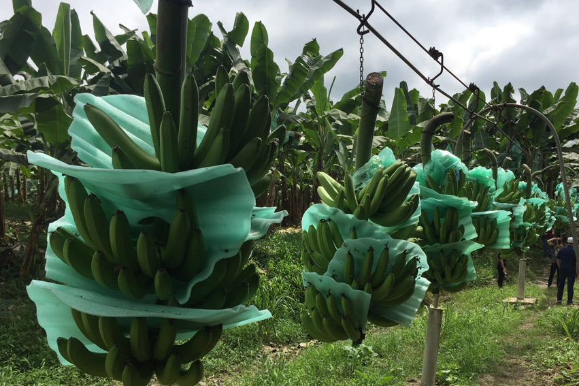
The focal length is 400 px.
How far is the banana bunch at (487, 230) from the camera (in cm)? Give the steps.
Opposite edges: (485, 214), (485, 246)
Physical size: about 30.6 cm
Size in pixels = 246 - 214 = 32 px
Distance = focal length * physical size / size in pixels = 400 * 30.6 / 32 = 382.5 cm
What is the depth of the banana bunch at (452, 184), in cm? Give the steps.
Opposite edges: (426, 176), (473, 186)
Physical size: about 37.2 cm
Size in pixels = sqrt((473 - 426)^2 + (186 - 176)^2) = 48 px
Distance = focal length * physical size / size in pixels = 400 * 37.2 / 48 = 310.0 cm
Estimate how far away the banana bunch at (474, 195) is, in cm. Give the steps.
Opposite edges: (475, 181), (475, 212)
Physical size: about 27.9 cm
Size in pixels = 212 - 181 = 31 px
Distance = focal length * physical size / size in pixels = 400 * 27.9 / 31 = 360.0 cm
